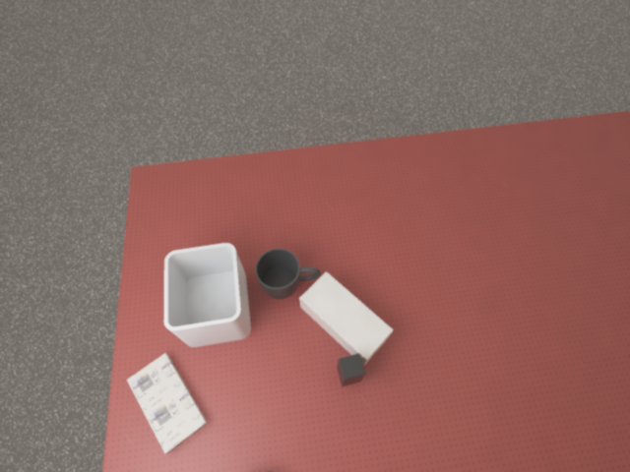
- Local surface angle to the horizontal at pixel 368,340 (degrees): 0
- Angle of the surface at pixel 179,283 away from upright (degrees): 0
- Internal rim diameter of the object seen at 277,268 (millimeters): 73
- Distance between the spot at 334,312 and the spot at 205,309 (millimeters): 240
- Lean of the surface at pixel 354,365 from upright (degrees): 90
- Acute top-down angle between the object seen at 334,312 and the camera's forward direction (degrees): 46
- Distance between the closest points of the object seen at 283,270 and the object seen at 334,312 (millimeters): 8
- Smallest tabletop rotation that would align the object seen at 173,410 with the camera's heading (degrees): 37
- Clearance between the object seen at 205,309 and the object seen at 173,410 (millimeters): 35
